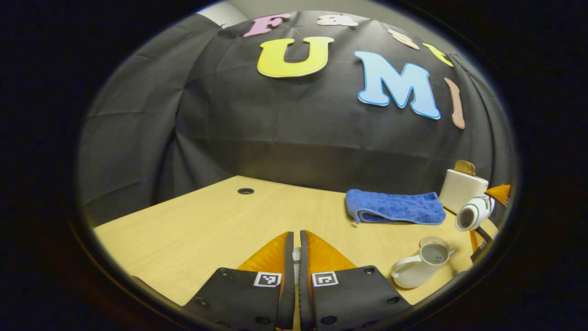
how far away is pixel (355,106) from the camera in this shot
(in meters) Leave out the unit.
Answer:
0.482
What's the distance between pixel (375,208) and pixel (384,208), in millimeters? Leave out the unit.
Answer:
28
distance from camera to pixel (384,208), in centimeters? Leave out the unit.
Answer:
34.3
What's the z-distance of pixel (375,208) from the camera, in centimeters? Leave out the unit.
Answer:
34.3
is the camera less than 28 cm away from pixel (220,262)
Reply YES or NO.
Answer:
YES
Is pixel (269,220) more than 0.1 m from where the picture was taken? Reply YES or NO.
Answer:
YES
